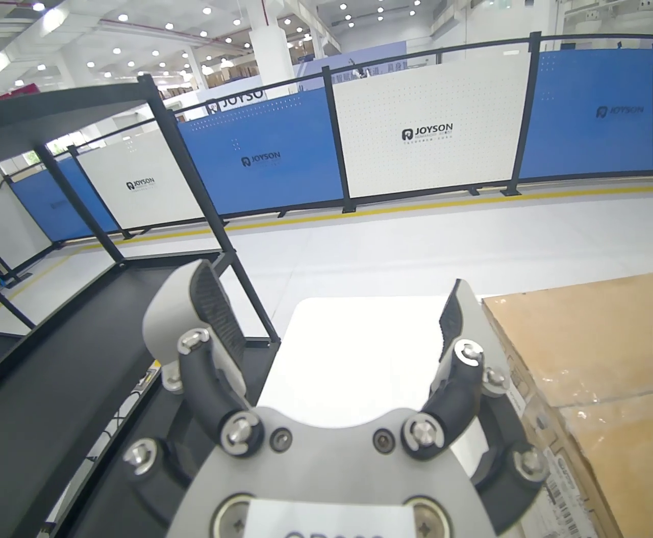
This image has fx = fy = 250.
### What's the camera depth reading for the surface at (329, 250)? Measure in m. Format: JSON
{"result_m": 1.97}

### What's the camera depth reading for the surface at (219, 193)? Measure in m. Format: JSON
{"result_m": 2.53}

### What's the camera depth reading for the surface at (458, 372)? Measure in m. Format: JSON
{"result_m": 0.08}

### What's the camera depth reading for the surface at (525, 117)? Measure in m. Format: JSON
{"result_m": 1.81}

